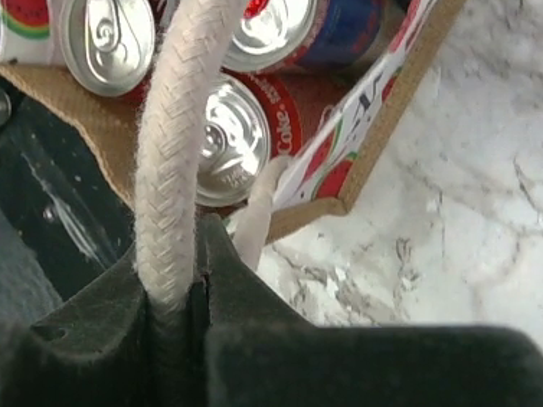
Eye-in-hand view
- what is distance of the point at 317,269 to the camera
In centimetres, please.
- 34.7 centimetres.
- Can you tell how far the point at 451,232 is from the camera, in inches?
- 12.1 inches.
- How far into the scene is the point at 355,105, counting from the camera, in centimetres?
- 18.3 centimetres.
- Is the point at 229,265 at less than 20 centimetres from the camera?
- Yep.
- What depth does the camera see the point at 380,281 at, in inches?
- 13.0 inches.
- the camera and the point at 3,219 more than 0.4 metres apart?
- Yep.
